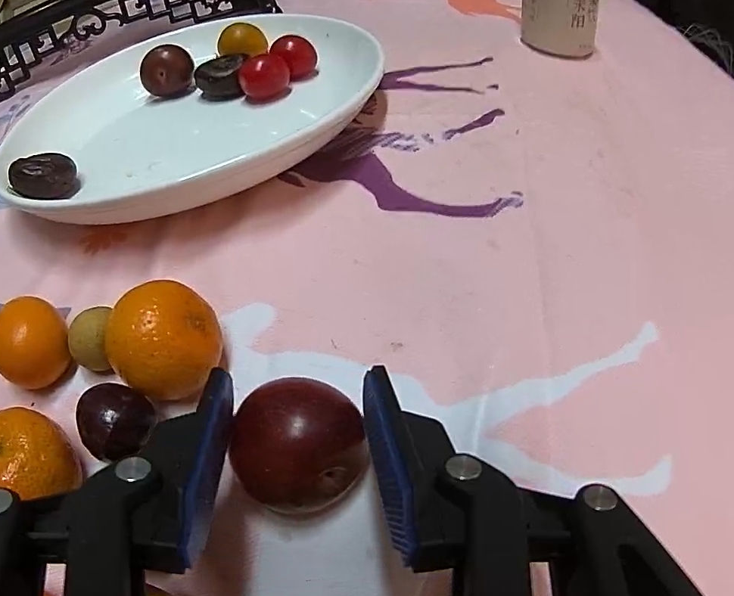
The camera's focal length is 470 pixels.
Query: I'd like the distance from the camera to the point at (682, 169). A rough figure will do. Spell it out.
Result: Twenty-one centimetres
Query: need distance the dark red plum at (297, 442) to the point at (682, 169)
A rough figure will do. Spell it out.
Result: Twenty-four centimetres
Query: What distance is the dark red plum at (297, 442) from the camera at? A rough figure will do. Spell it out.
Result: Eleven centimetres
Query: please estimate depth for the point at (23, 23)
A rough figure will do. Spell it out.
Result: Thirty-two centimetres
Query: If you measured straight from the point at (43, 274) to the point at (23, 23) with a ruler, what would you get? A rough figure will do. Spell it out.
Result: Thirty-five centimetres
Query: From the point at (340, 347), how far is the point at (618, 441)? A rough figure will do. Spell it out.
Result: Ten centimetres
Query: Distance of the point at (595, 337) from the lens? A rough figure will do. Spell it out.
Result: Sixteen centimetres
